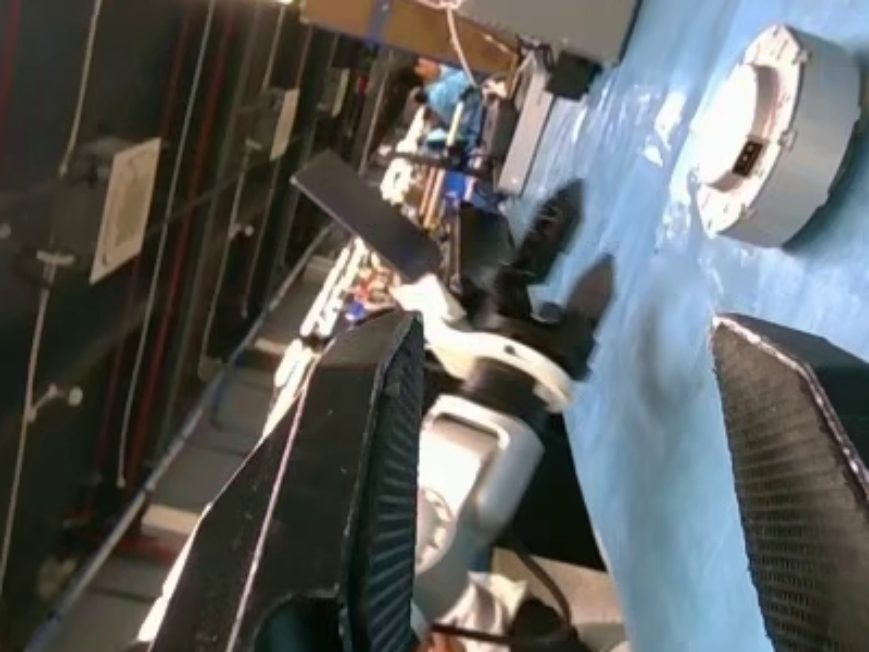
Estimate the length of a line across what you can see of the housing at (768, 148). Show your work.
True size ≈ 8.4 cm
Edges: (735, 238), (811, 35)
Size in pixels = √((811 - 735)² + (238 - 35)²) = 217 px
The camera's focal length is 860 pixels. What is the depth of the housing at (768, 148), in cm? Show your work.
Distance from the camera = focal length · true size / size in pixels = 860 · 8.4 / 217 = 33.3 cm
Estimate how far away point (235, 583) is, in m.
0.062
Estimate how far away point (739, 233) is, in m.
0.349
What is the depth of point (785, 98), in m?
0.324
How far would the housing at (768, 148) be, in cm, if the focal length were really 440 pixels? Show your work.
Distance from the camera = focal length · true size / size in pixels = 440 · 8.4 / 217 = 17.0 cm
